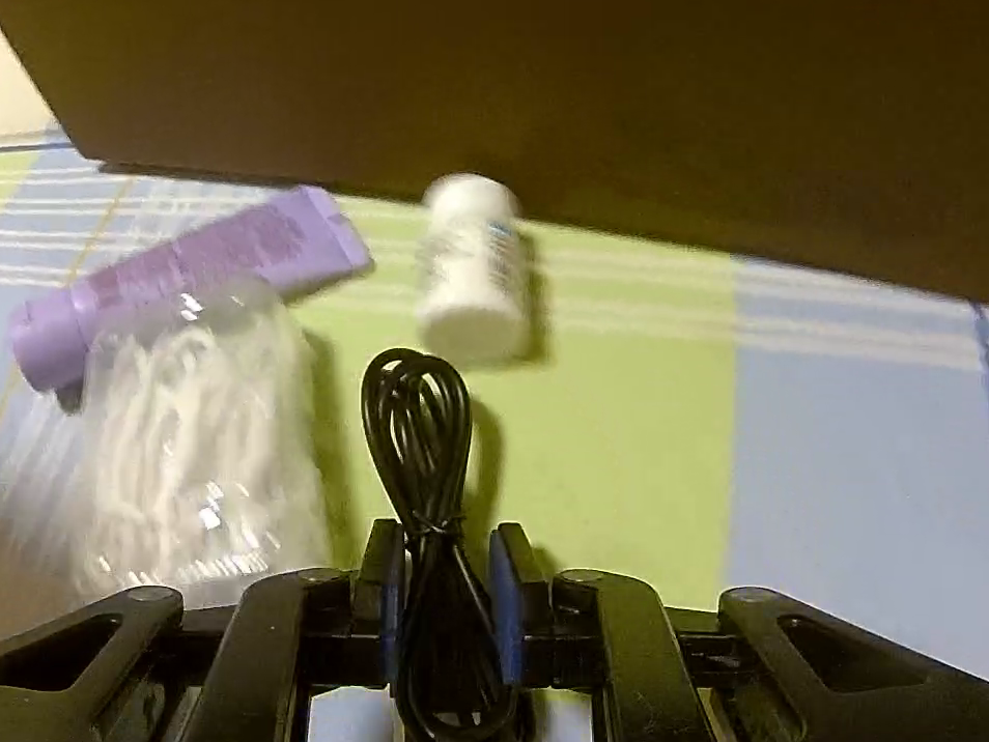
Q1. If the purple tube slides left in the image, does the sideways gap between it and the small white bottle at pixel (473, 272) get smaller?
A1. no

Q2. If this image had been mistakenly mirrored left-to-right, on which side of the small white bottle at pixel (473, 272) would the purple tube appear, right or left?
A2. right

